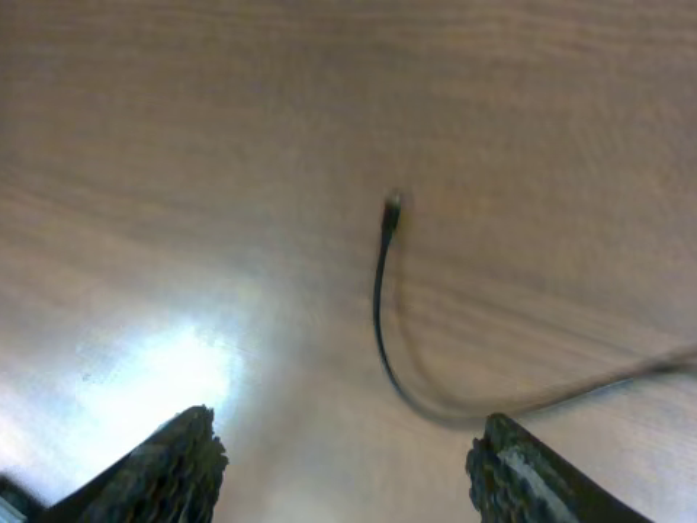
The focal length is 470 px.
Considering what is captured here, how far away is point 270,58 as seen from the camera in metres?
0.35

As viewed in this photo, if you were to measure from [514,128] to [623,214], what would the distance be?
0.08 meters

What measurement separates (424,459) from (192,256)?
0.24 metres

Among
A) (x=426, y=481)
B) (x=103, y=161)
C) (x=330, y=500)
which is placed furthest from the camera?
(x=103, y=161)

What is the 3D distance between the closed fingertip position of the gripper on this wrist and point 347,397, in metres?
0.24

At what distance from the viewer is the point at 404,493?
31.2 centimetres

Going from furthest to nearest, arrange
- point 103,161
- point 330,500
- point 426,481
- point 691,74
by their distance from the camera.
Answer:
point 103,161, point 330,500, point 426,481, point 691,74

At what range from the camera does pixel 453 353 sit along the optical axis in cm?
29.4

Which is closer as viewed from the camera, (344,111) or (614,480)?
(614,480)

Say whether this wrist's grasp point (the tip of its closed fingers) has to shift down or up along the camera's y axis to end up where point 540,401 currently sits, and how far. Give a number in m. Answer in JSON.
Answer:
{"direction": "down", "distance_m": 0.047}

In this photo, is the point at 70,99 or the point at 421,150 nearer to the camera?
the point at 421,150

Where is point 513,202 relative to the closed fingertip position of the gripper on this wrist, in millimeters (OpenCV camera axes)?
(96, -69, 180)

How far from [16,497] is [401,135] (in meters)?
0.57

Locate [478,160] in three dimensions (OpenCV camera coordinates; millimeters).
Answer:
(78, -61, 283)

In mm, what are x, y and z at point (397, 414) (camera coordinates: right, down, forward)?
(32, 101, 312)

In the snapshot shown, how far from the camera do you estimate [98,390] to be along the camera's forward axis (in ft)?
1.47

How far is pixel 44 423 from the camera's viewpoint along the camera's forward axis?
0.49 m

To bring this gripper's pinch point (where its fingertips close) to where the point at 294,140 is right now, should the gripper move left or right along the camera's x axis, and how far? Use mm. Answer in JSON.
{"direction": "left", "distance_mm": 39}

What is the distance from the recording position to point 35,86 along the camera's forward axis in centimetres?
47.5

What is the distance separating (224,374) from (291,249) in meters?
0.12

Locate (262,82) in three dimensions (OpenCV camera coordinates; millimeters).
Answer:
(-65, -134, 351)

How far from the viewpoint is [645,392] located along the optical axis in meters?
0.25

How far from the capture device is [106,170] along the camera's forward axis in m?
0.43

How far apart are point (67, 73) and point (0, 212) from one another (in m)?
0.18

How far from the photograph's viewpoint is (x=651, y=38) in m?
0.24

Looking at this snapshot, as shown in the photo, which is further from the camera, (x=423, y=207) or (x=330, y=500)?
(x=330, y=500)

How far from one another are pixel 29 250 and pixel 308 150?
34.8cm
